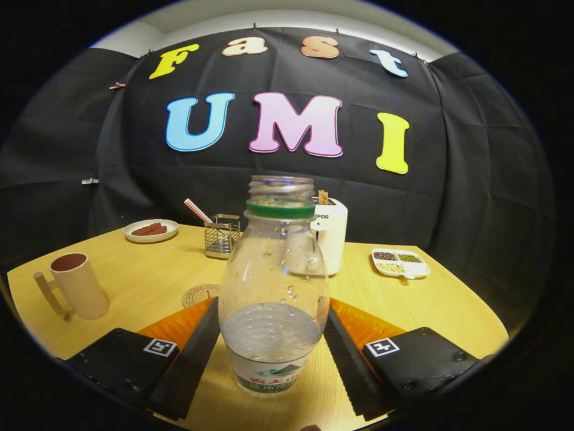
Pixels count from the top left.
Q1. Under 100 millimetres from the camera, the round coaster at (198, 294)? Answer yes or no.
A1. no

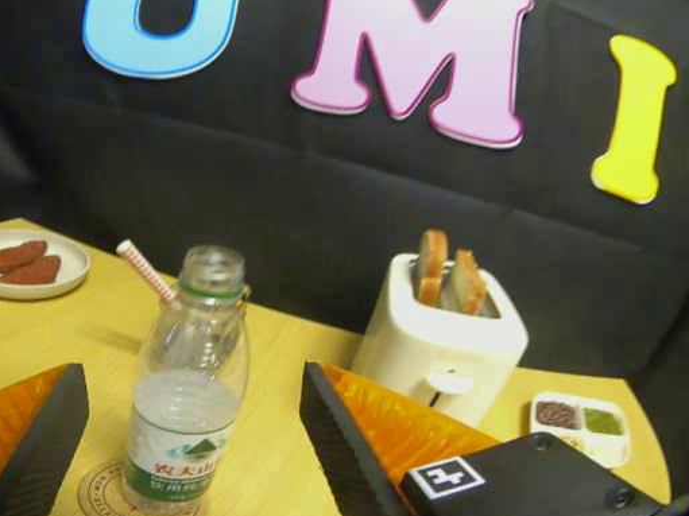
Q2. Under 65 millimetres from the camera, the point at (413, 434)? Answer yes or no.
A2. no

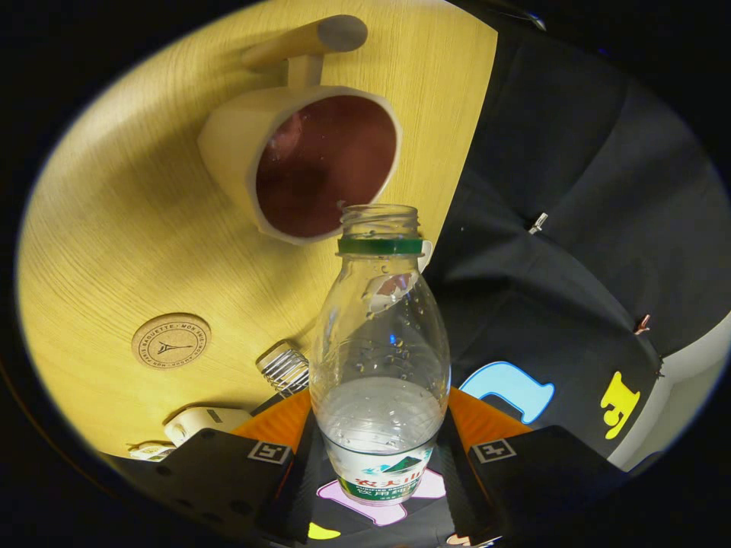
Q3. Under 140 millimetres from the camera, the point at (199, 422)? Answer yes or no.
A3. no

